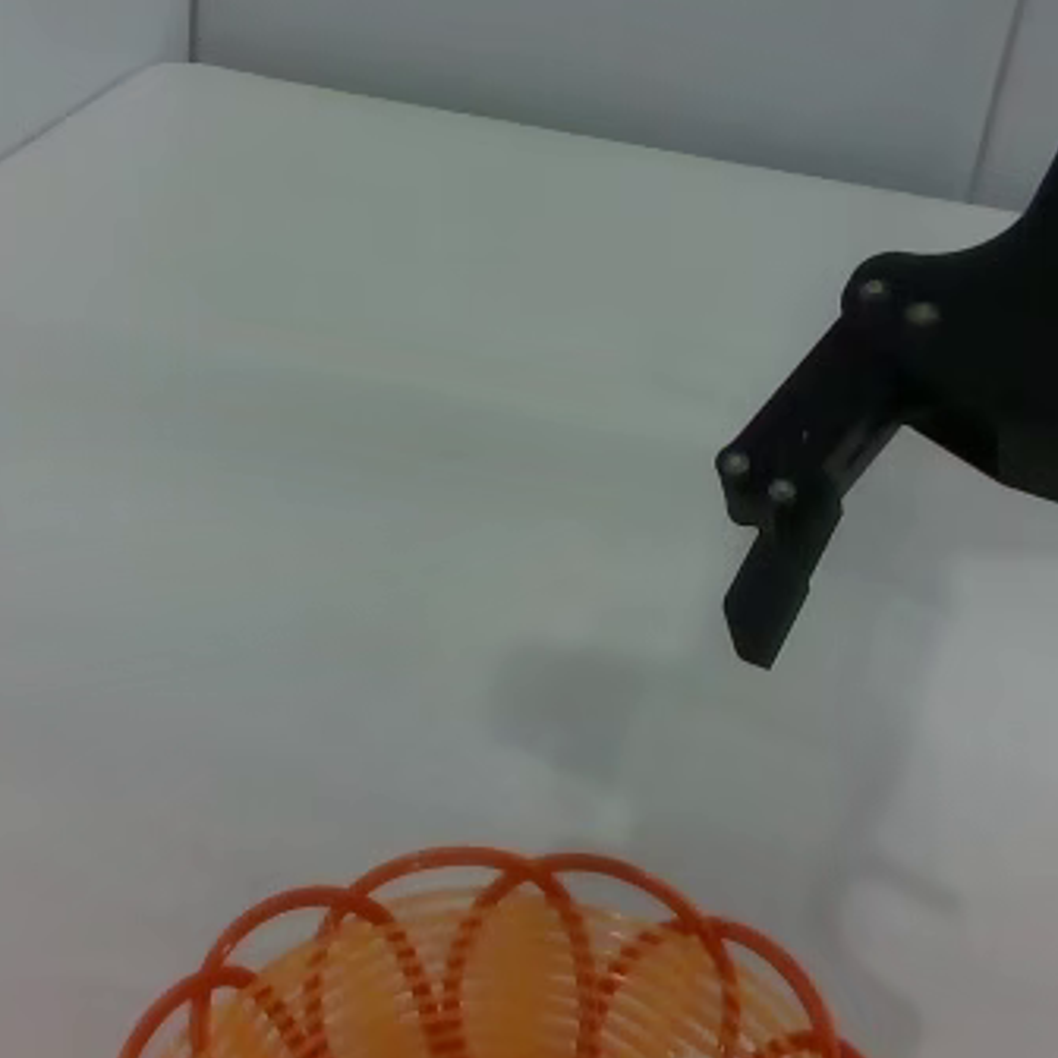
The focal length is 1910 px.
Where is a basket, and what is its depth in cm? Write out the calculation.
Location: (470, 987)
Endpoints: (130, 1035), (839, 1035)
Size in the image = 839 - 130 = 709 px
Actual size ≈ 13.2 cm
Depth = focal length · actual size / size in the image = 1910 · 13.2 / 709 = 35.6 cm
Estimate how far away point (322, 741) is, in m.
0.483
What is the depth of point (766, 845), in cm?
46.6
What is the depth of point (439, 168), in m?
0.854
